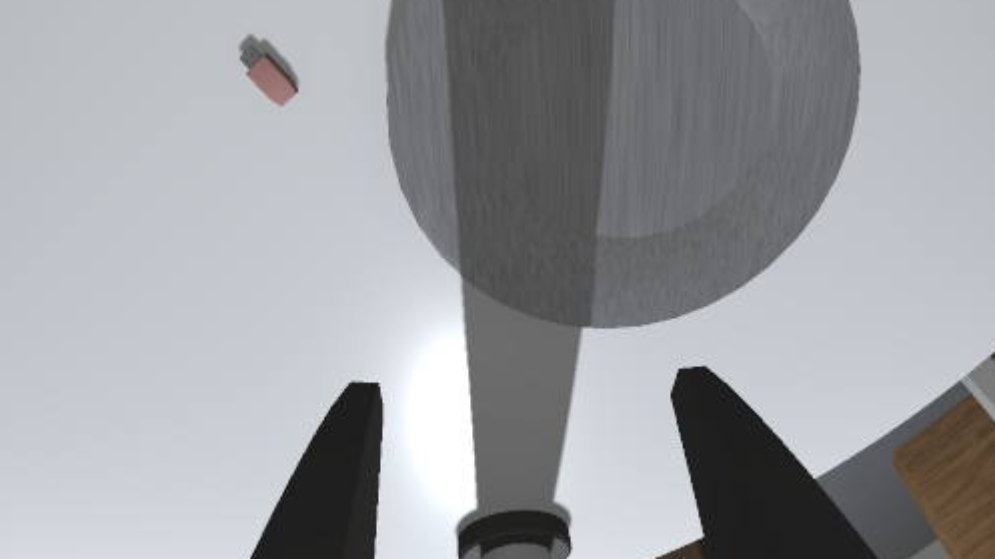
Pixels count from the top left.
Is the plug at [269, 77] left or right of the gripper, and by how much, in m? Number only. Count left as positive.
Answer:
0.097
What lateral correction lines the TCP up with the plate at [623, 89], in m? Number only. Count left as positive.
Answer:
-0.052
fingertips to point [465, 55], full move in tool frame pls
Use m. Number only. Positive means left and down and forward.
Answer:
[0.016, -0.058, 0.118]
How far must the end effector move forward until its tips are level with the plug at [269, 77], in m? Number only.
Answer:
0.119
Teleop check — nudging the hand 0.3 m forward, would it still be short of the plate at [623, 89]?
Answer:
No
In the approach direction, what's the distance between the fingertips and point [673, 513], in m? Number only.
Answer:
0.121
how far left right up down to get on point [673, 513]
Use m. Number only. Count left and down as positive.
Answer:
[-0.154, 0.308]
